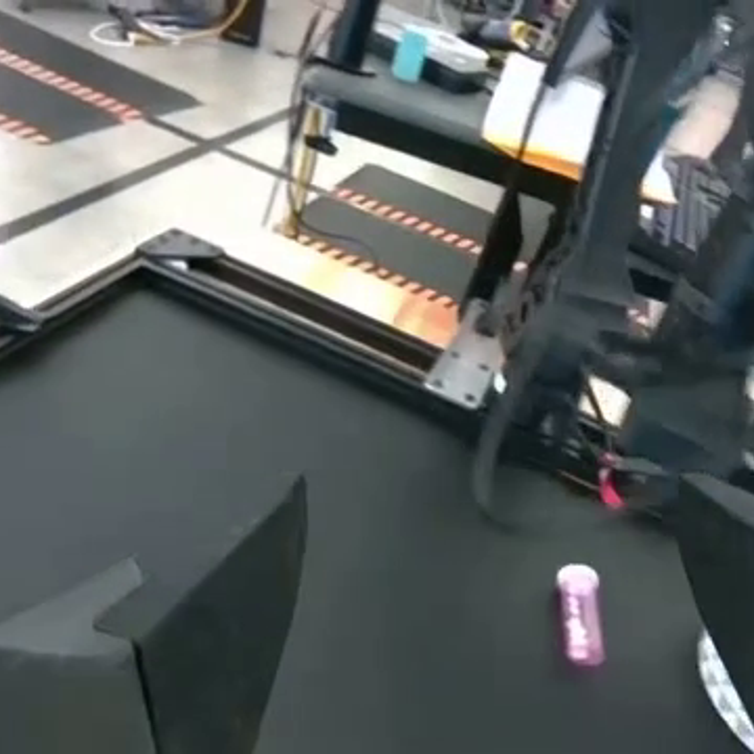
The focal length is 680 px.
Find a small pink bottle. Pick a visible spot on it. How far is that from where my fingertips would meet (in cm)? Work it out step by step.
Where the fingertips would meet: pixel (496, 502), depth ≈ 11.0 cm
Small pink bottle: pixel (579, 579), depth ≈ 48.1 cm
Forward = object depth - fingertip depth = 48.1 - 11.0 = 37.1 cm
Right of the fingertips ≈ 9.4 cm
Down from the fingertips ≈ 11.9 cm
Total distance = √(forward² + right² + down²) = √(37.1² + 9.4² + 11.9²) = 40.1 cm
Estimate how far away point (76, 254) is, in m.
2.07
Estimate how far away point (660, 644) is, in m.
0.48
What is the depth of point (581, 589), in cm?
47.6
